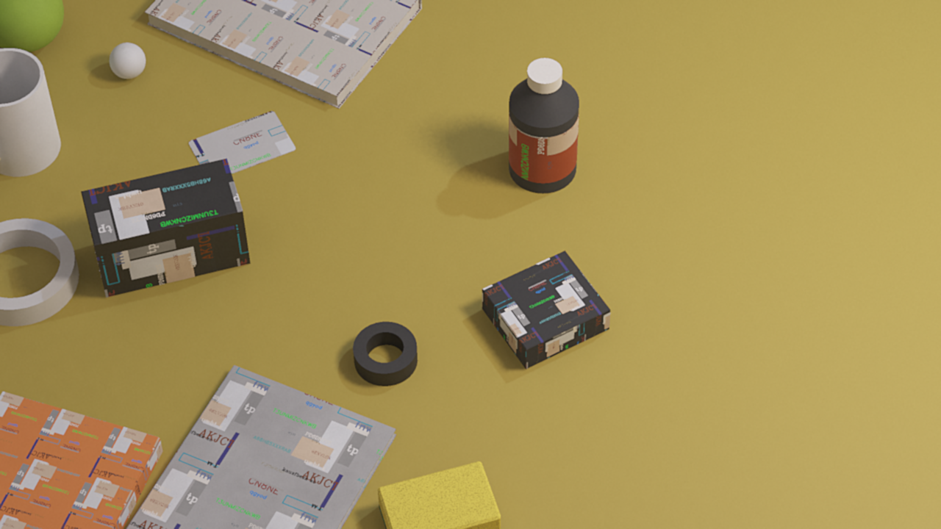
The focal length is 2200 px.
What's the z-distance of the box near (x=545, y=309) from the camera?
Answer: Approximately 1.88 m
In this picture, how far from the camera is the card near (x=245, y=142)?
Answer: Approximately 2.03 m
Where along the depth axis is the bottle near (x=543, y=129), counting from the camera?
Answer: Approximately 1.92 m
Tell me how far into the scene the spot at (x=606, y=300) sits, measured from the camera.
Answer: Approximately 1.92 m
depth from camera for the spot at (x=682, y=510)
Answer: Approximately 1.79 m
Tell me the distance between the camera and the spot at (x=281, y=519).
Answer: Approximately 1.78 m
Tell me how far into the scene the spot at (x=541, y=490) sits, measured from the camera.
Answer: Approximately 1.80 m
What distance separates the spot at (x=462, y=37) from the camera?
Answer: Approximately 2.11 m
